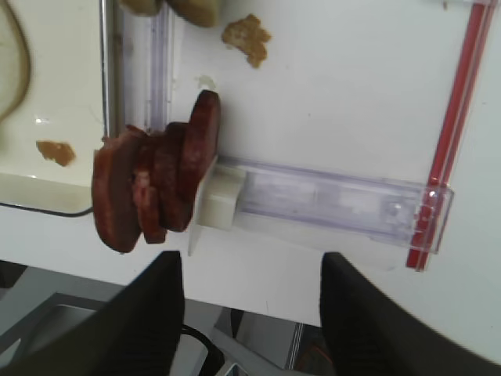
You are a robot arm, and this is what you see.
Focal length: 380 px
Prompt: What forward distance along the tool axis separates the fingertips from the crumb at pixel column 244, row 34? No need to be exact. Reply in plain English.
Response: Something like 12 cm.

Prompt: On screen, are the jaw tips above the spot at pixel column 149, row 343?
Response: Yes.

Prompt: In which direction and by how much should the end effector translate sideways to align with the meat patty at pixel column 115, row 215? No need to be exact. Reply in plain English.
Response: Best guess: 6 cm left.

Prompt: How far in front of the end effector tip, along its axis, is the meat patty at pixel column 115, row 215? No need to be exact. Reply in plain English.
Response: 6 cm more.

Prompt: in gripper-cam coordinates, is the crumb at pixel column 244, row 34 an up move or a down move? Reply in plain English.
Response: Camera frame says up.

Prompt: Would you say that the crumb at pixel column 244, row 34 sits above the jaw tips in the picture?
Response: Yes.

